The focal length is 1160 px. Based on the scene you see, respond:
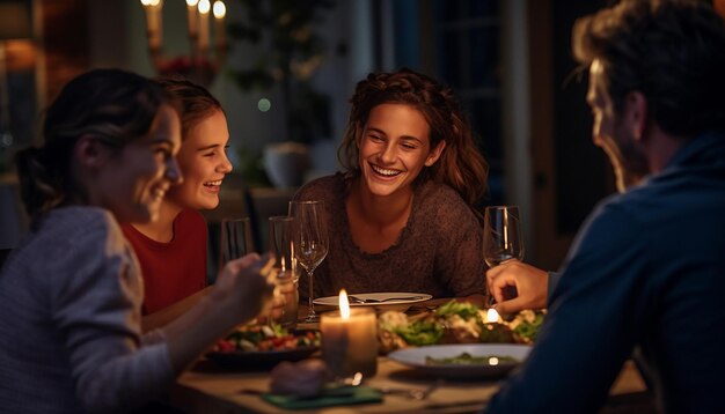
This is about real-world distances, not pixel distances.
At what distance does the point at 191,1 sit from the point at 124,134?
408 centimetres

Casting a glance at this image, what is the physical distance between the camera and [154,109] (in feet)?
5.54

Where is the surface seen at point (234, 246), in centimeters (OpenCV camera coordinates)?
(-21, 7, 193)

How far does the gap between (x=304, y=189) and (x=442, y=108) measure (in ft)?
1.43

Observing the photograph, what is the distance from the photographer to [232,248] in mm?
1926

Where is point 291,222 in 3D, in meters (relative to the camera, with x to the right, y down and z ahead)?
(-0.14, 0.03, 2.20)

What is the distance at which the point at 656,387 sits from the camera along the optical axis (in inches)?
57.1

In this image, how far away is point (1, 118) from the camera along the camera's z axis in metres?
9.03

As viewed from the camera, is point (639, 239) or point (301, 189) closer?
point (639, 239)

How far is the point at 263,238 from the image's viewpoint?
711cm

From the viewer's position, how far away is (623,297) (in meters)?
1.36

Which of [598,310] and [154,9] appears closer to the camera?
[598,310]

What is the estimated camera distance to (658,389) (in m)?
1.44

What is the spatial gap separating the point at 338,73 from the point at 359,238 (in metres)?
5.82

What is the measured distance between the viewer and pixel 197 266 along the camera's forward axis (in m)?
2.59

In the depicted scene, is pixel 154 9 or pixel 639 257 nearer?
pixel 639 257

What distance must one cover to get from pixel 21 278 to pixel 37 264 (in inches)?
1.6

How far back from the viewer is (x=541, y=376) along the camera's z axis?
1363 mm

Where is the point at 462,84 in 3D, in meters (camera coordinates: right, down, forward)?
(0.62, -0.76, 7.18)

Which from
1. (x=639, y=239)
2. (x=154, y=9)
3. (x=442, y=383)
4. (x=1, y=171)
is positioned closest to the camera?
(x=639, y=239)

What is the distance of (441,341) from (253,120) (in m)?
7.56

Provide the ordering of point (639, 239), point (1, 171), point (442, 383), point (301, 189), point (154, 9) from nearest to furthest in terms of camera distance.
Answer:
point (639, 239) < point (442, 383) < point (301, 189) < point (154, 9) < point (1, 171)

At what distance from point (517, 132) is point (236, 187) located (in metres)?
1.72
